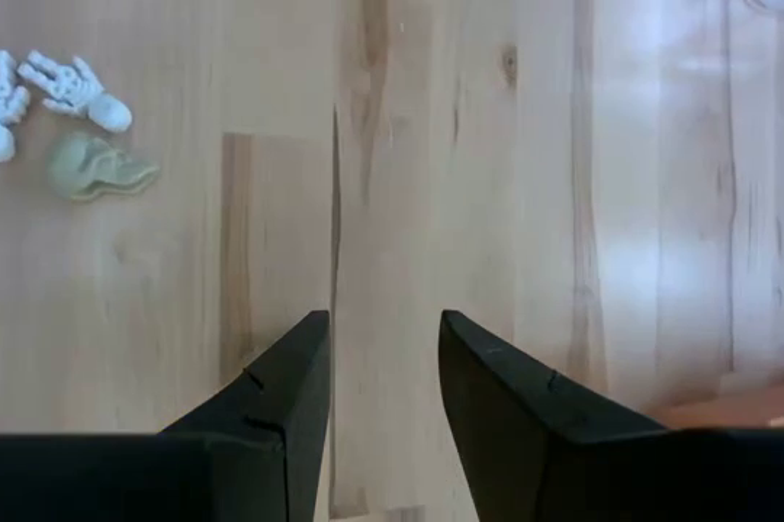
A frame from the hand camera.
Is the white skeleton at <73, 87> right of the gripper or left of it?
Left, I think.
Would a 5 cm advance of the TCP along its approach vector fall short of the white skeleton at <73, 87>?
Yes.
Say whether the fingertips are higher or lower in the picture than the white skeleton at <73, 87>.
The fingertips are lower in the picture.
